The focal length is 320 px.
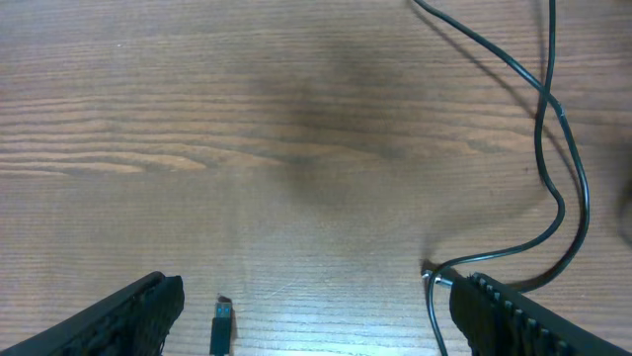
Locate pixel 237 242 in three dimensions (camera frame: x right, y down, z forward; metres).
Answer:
(-0.072, 0.057, 0.285)

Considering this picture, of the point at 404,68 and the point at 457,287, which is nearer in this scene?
the point at 457,287

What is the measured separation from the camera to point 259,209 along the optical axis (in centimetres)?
29.0

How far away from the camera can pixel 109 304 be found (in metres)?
0.072

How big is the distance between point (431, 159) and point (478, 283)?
21.8 centimetres

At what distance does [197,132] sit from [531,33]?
0.336 meters

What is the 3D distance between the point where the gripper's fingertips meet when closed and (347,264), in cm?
18.8

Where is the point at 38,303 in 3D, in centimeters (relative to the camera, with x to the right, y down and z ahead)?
(-25.2, 11.2, 28.5)

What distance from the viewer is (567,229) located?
0.891ft

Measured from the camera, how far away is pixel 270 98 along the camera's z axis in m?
0.309

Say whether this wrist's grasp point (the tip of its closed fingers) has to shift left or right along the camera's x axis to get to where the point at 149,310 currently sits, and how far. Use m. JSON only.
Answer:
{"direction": "left", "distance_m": 0.041}

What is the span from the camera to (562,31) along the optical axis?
0.305 meters

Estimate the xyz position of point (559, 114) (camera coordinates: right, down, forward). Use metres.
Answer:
(0.220, -0.059, 0.289)

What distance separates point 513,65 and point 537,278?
0.193 metres

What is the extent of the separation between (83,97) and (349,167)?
27.7cm

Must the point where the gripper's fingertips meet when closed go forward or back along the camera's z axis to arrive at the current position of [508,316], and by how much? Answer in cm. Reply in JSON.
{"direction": "back", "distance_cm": 2.4}

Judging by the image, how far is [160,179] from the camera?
30.0cm

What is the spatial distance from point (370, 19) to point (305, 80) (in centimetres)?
9.2

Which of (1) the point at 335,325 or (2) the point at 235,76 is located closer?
(1) the point at 335,325

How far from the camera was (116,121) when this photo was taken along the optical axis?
314 mm

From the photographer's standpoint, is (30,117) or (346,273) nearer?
(346,273)

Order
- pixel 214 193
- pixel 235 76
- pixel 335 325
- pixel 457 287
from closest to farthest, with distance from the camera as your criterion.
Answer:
1. pixel 457 287
2. pixel 335 325
3. pixel 214 193
4. pixel 235 76

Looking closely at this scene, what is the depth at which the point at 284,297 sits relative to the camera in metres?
0.275

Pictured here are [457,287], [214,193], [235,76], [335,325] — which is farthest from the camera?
[235,76]

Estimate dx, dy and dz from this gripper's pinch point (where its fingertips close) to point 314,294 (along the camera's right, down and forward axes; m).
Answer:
(-0.002, 0.065, 0.178)

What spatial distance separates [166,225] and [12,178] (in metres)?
0.166

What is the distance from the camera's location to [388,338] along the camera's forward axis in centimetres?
26.4
